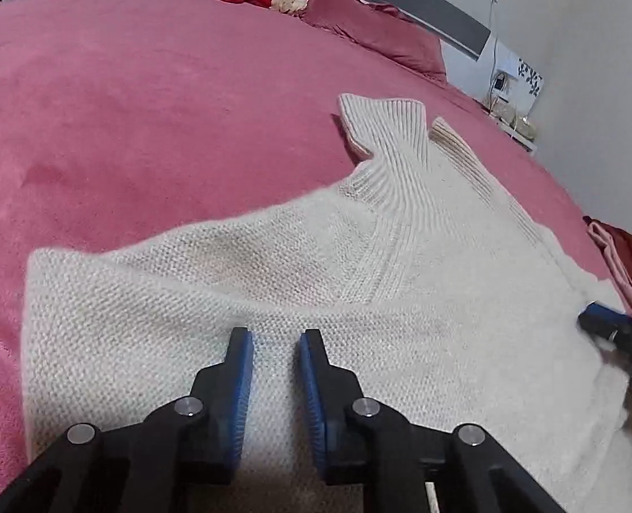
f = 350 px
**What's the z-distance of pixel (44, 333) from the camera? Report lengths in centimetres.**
8.3

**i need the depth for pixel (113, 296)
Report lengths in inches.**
3.9

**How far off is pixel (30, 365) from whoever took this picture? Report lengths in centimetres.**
7.7

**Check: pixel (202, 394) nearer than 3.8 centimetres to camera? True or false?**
False.

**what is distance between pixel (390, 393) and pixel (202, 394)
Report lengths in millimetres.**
72

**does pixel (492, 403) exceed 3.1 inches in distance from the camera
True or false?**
True.

